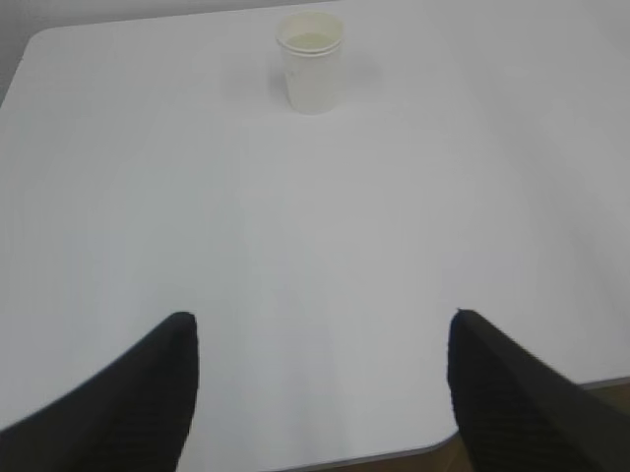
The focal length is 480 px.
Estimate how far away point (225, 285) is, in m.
0.406
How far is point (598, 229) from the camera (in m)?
0.429
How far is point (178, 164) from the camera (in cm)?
49.7
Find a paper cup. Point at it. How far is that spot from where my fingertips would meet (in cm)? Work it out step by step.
Where the fingertips would meet: pixel (324, 347), depth ≈ 12.0 cm
Paper cup: pixel (309, 36), depth ≈ 51.5 cm
Ahead = object depth − fingertip depth = 51.5 − 12.0 = 39.5 cm
Right of the fingertips ≈ -0.8 cm
Down from the fingertips ≈ -22.6 cm
Straight-line distance = √(ahead² + right² + down²) = √(39.5² + (-0.8)² + (-22.6)²) = 45.5 cm
